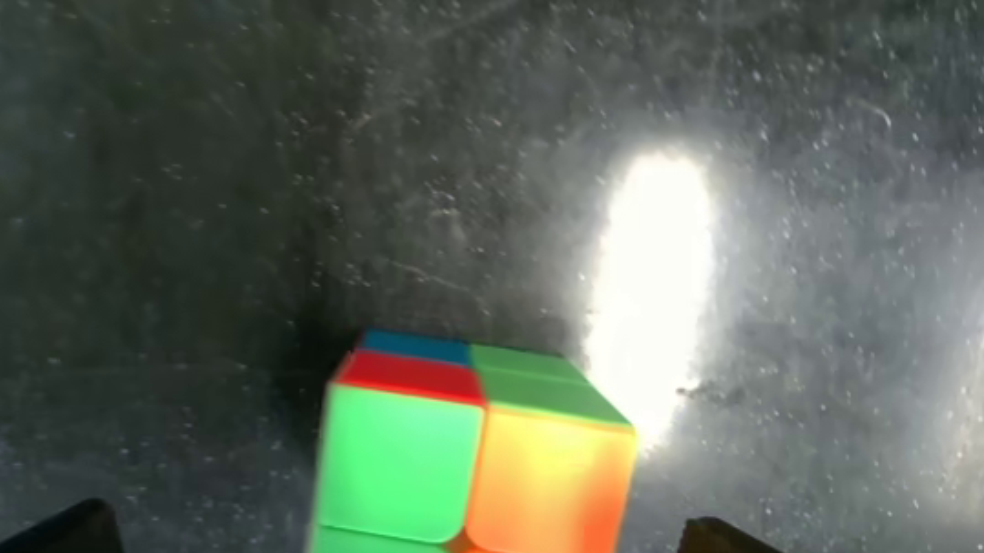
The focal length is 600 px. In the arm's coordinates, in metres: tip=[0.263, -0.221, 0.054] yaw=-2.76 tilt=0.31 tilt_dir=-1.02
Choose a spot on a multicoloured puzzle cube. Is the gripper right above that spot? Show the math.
Multicoloured puzzle cube: at (464, 497)
Going straight down, the gripper lands at: (408, 514)
Gap right in the image: about 0.009 m
Gap up in the image: about 0.004 m
Image right, in the arm's axes = (cos(yaw), sin(yaw)) = (cos(-2.76), sin(-2.76)) = (-0.928, -0.372)
Image up, in the arm's axes = (-sin(yaw), cos(yaw)) = (0.372, -0.928)
Move = gap right * image right + gap up * image up = 0.009 * (-0.928, -0.372) + 0.004 * (0.372, -0.928) = (-0.007, -0.007) m
New position = tip + move = (0.263, -0.221) + (-0.007, -0.007) = (0.256, -0.228) m
Length of the move = sqrt((-0.007)^2 + (-0.007)^2) = 0.010 m
Lined up (within 0.02 m)? 0.010 < 0.02, so yes
